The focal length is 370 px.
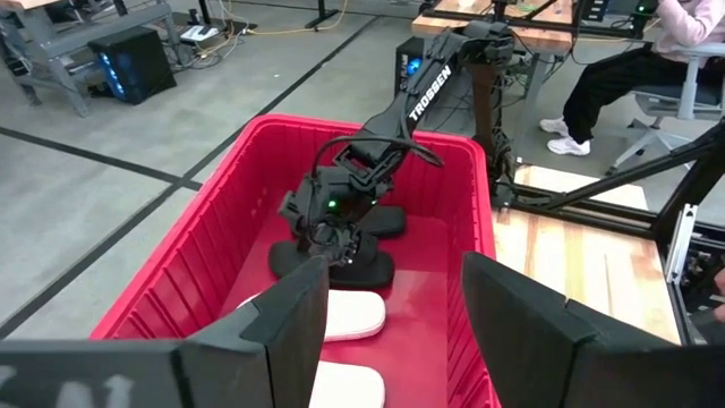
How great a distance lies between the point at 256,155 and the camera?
2.283 feet

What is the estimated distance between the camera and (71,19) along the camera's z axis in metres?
2.756

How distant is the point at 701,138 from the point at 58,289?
7.605 ft

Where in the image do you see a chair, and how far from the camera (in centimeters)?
[670,100], 209.0 centimeters

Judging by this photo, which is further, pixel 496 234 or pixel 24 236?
pixel 24 236

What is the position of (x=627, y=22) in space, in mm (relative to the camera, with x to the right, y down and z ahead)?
(1296, -917, 1792)

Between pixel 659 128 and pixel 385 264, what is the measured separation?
2.819 metres

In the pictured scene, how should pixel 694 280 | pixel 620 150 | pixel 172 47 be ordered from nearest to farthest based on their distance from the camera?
pixel 694 280
pixel 620 150
pixel 172 47

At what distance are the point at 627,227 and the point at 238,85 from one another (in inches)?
124.53

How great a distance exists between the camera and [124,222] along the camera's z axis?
78.59 inches

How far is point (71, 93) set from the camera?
277.5 centimetres

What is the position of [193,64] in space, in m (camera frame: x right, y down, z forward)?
(-1.632, -1.364, 3.461)

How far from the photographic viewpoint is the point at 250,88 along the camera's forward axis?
10.375ft

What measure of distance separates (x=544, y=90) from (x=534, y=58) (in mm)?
1485

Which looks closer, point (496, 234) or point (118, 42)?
point (496, 234)

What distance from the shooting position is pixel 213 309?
60.1cm

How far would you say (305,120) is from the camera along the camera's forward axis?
2.312 feet

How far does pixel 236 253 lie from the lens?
0.662 metres
